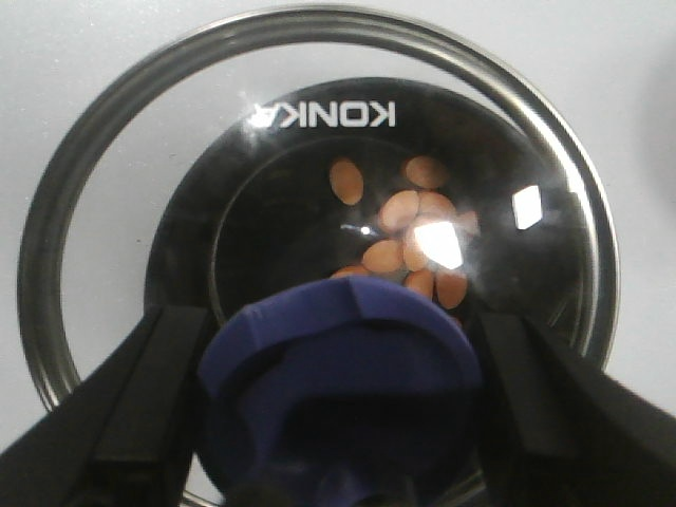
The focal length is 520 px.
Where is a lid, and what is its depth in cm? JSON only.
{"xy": [287, 148], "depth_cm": 25.7}
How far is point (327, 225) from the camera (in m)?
0.273
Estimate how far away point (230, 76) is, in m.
0.277
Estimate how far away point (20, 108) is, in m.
0.268
